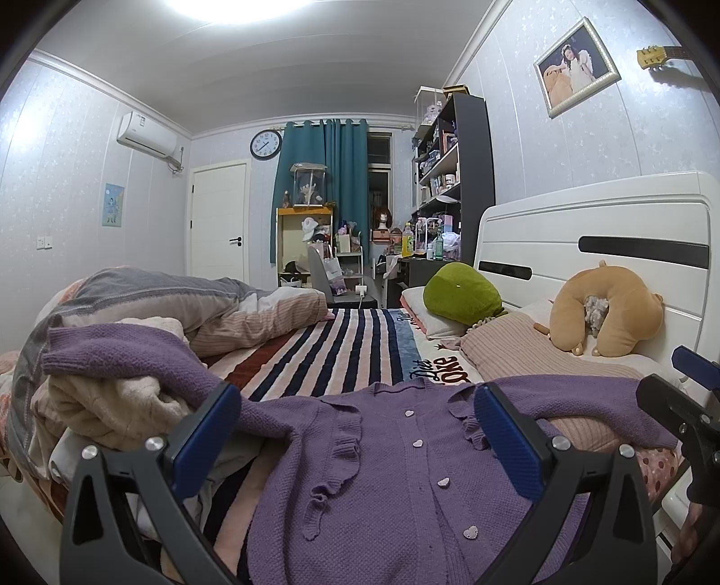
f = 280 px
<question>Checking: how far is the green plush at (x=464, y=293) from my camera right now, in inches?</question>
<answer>about 39.1 inches</answer>
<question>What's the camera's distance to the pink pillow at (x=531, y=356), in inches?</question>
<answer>about 24.4 inches</answer>
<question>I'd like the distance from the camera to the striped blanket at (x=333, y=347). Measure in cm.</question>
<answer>about 97.9 centimetres</answer>
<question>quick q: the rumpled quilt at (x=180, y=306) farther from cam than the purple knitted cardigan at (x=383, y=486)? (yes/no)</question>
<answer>yes</answer>
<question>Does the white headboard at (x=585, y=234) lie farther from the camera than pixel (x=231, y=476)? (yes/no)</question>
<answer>yes</answer>
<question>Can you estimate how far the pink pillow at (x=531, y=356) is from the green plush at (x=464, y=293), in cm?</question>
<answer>about 41.8 centimetres</answer>
